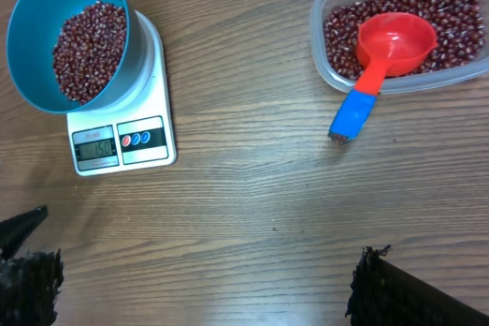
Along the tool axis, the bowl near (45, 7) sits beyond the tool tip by 33cm.
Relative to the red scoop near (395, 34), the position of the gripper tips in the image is lower.
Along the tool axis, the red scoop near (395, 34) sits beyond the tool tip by 25cm.
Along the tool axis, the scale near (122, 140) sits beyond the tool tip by 30cm.
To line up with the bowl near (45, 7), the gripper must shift left.
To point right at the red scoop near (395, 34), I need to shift 18cm to the right and 6cm up.
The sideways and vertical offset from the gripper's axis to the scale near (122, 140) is 12cm to the left and 7cm down.
